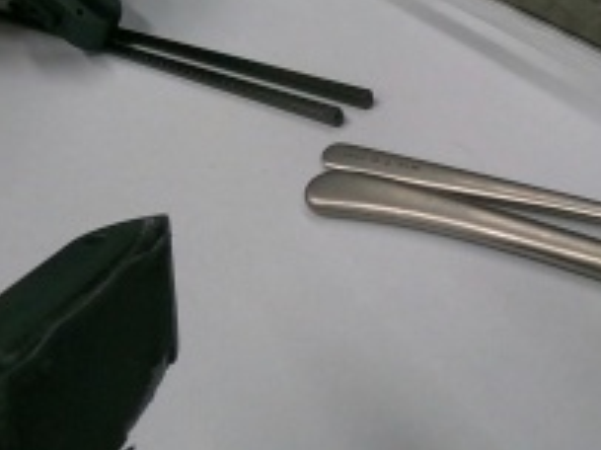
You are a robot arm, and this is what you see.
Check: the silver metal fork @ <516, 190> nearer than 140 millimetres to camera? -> Nope
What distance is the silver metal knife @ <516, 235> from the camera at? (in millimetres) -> The camera is 185 millimetres from the silver metal knife @ <516, 235>.
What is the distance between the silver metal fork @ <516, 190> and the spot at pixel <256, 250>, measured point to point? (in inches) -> Looks like 3.4 inches.
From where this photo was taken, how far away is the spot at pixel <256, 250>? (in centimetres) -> Depth: 21.2 centimetres.
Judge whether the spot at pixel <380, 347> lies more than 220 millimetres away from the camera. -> Nope
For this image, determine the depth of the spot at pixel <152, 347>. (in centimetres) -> About 8.8 centimetres from the camera.
